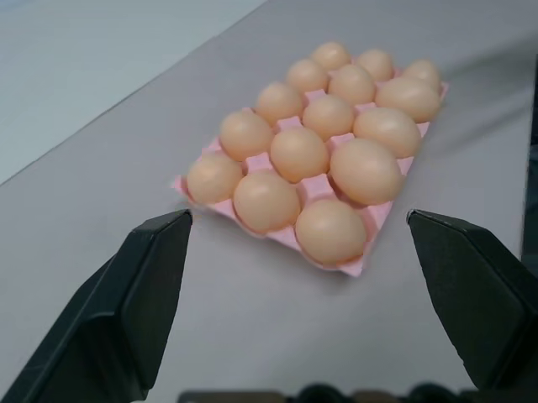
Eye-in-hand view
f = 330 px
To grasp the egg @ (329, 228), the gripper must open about 3.9 cm.
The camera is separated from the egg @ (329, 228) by 18.3 cm.
